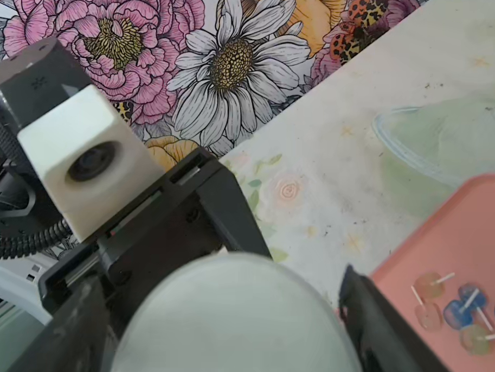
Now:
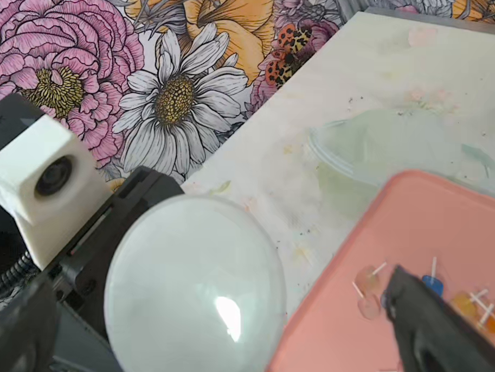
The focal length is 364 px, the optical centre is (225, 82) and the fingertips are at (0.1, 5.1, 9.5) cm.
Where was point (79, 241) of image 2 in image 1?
[121, 222]
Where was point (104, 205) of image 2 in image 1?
[152, 187]
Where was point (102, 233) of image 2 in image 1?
[146, 221]
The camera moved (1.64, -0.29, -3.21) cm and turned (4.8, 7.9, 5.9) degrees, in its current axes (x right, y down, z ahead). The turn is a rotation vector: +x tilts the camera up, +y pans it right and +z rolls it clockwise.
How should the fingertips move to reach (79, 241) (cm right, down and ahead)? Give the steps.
Match in image 1: (121, 222)
Lens distortion: small, but non-square pixels can throw off triangulation
Estimated depth ≈ 19.3 cm
Right of the camera ≈ -7.7 cm
Down from the camera ≈ 7.8 cm
From the fingertips = (right, down, depth) − fingertips = (-7.7, 7.8, 19.3) − (0.1, 5.1, 9.5) = (-7.8, 2.7, 9.8) cm
If I closed now, would that point be between the fingertips? no
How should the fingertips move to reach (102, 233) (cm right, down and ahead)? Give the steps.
Match in image 1: (146, 221)
Lens distortion: small, but non-square pixels can throw off triangulation
Estimated depth ≈ 19.1 cm
Right of the camera ≈ -6.4 cm
Down from the camera ≈ 7.3 cm
From the fingertips = (right, down, depth) − fingertips = (-6.4, 7.3, 19.1) − (0.1, 5.1, 9.5) = (-6.5, 2.2, 9.6) cm
If I closed now, would that point be between the fingertips? no
